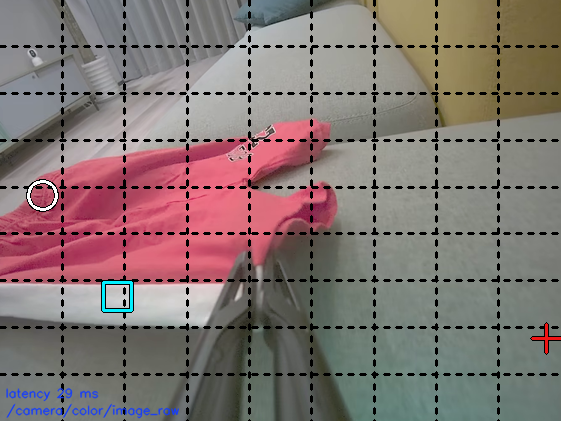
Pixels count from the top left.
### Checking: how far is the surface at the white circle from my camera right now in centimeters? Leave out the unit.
27.8

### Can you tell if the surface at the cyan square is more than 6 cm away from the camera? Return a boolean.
True

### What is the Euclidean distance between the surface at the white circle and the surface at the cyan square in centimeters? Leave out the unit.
20.5

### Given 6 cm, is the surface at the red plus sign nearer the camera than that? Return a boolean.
False

